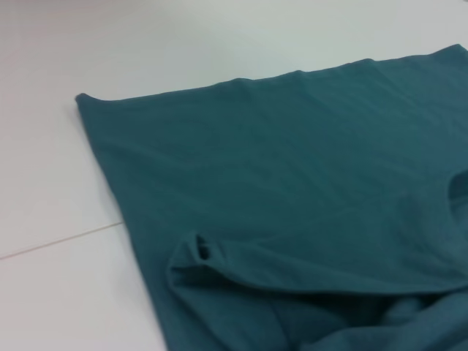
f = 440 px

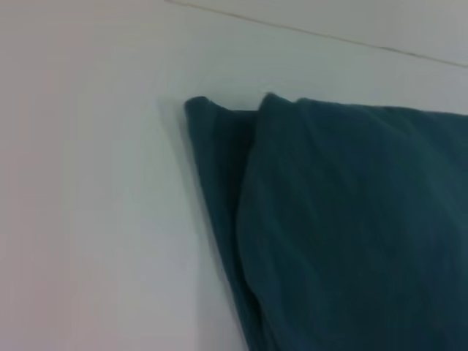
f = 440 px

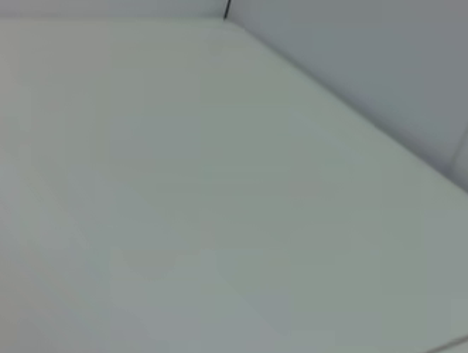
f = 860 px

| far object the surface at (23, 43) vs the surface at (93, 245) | The surface at (23, 43). |
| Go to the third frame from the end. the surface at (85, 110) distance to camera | 45 cm. |
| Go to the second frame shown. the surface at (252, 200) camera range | 23 cm. |
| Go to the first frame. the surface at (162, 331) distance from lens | 26 cm. |
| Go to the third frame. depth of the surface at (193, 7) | 113 cm. |
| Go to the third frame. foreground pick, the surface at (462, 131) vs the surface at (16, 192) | The surface at (16, 192). |
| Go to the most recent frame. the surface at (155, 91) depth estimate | 93 cm. |
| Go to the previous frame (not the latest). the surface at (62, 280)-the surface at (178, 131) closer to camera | The surface at (62, 280). |
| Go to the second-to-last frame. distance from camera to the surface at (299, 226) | 23 cm. |
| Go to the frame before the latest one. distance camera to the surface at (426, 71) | 38 cm. |
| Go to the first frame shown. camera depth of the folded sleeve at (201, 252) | 31 cm. |
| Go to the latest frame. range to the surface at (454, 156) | 94 cm. |
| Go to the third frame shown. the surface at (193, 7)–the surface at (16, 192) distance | 51 cm. |
